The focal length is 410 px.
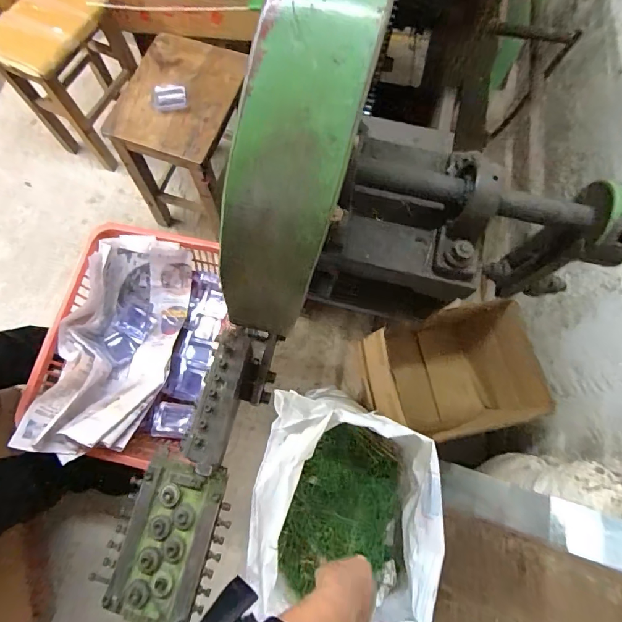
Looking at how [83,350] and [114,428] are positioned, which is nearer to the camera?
[114,428]

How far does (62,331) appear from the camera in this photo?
33.97 inches

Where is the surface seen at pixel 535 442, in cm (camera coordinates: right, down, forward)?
(52.3, 30.6, 105.4)

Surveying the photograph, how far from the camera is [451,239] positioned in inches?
16.28

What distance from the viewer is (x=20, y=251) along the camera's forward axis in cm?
132.4

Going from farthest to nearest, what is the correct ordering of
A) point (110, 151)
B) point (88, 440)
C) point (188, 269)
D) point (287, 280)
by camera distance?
point (110, 151), point (188, 269), point (88, 440), point (287, 280)

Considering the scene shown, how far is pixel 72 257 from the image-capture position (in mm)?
1272

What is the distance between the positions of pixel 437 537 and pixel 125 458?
55.7 cm

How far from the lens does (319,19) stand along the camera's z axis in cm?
21.6

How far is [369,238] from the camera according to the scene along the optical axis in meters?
0.431

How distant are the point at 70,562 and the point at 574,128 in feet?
5.538

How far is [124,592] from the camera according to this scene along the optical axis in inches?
16.62

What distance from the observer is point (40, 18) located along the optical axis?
3.306 ft

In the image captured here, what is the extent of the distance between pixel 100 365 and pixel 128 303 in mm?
172

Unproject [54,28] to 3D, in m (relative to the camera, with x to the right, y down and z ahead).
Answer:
(-0.685, -0.753, 0.992)

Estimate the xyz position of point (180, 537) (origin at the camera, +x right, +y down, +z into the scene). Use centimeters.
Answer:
(-14.6, 24.6, 45.6)

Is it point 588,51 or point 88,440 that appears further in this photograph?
point 588,51

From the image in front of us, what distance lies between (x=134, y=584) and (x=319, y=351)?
860 millimetres

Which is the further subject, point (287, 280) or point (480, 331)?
point (480, 331)

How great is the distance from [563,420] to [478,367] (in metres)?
0.267

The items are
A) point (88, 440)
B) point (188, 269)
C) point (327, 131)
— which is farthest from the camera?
point (188, 269)

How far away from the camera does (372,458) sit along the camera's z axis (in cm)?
84.2

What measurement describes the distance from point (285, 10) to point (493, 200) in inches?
10.17
